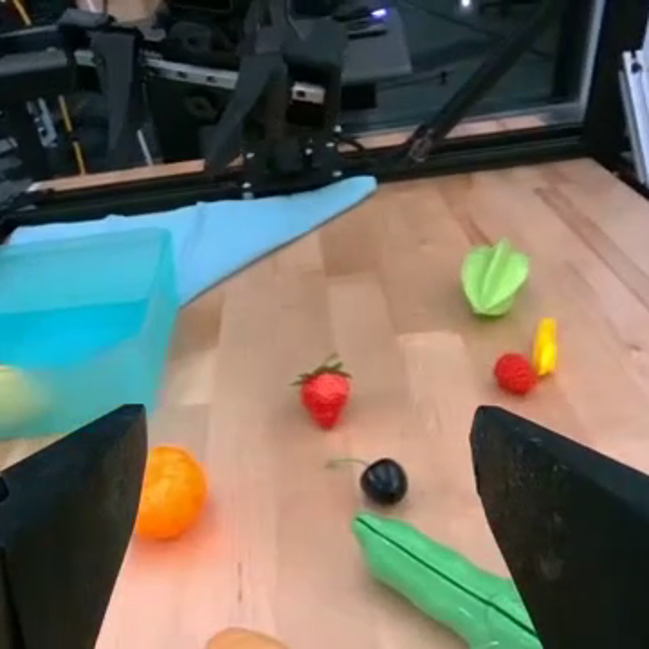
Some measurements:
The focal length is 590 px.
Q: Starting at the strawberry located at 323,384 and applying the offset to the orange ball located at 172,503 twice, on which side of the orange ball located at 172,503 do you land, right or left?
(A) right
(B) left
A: B
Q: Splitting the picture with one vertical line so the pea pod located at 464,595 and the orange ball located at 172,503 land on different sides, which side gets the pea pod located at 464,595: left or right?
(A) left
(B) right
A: B
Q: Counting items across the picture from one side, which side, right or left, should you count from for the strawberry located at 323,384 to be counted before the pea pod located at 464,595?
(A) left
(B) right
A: A
